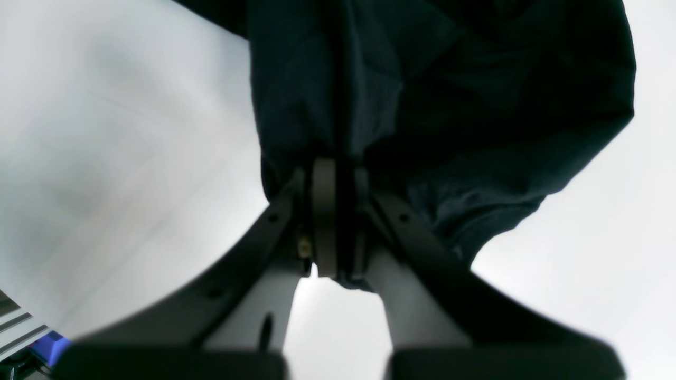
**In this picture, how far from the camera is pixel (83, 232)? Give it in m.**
0.211 m

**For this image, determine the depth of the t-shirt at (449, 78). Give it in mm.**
169 mm

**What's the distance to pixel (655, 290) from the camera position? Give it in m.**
0.243 m

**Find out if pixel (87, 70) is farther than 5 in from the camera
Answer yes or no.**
yes

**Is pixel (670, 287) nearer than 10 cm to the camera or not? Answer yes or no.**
no

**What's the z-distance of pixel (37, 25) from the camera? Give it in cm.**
20.5 cm

